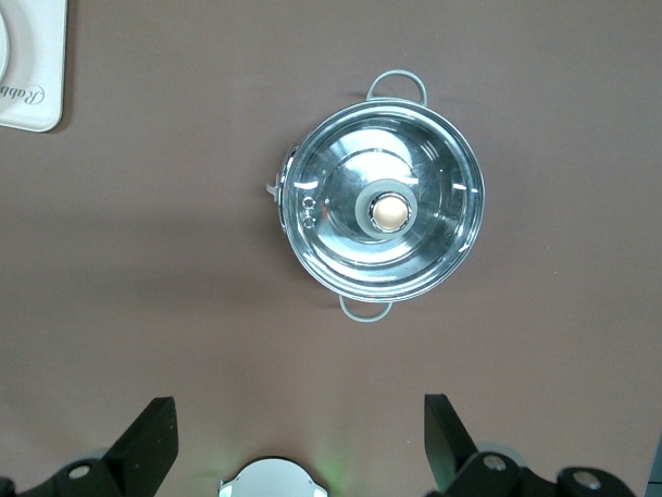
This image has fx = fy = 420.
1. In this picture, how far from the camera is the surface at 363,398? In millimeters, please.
Approx. 692 mm.
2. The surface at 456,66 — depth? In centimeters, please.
Approx. 58.6 cm.
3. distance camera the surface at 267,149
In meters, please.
Approx. 0.603 m.
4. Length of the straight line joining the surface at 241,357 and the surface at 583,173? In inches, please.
Approx. 23.3 in.
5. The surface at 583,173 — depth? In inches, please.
Approx. 24.5 in.
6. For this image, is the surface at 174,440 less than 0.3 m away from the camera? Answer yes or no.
Yes.
